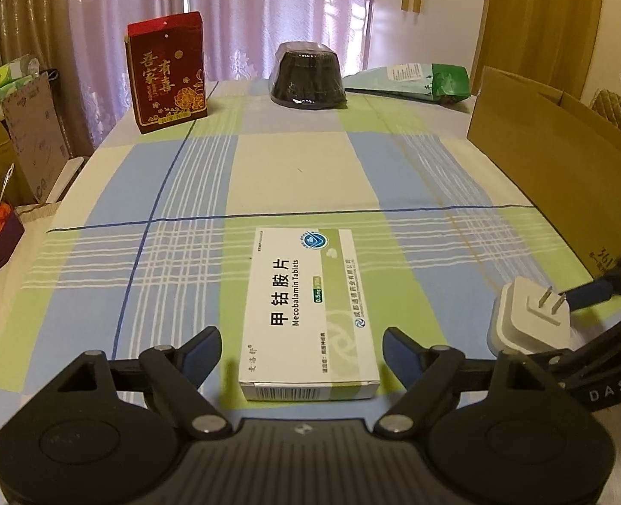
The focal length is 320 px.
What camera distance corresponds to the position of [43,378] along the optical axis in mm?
146

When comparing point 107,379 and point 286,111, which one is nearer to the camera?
point 107,379

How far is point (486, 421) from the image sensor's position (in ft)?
0.18

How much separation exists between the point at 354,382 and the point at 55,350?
200mm

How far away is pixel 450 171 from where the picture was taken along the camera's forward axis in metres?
0.36

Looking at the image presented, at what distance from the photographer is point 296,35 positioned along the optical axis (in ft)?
3.92

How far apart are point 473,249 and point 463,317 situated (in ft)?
0.27

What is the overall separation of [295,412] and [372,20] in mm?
1519

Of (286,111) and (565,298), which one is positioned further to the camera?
(286,111)

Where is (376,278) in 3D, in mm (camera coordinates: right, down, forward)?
(49, 19, 234)

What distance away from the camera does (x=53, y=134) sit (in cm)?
85.9

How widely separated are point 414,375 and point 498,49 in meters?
0.85

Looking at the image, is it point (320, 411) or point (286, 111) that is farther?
point (286, 111)

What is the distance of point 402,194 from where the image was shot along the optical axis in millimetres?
315

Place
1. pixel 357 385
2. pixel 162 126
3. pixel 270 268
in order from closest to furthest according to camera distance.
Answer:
pixel 357 385 < pixel 270 268 < pixel 162 126

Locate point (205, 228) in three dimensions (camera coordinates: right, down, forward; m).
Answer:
(-0.089, -0.021, 0.262)

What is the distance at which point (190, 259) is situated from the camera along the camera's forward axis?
0.24 meters

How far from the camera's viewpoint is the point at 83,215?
0.870 feet

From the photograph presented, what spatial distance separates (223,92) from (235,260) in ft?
1.40

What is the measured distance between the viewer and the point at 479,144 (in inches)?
16.65

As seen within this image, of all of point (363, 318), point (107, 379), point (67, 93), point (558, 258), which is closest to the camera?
point (107, 379)

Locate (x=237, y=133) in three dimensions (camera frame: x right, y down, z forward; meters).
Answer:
(-0.095, -0.157, 0.395)

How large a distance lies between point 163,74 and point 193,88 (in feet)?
0.17
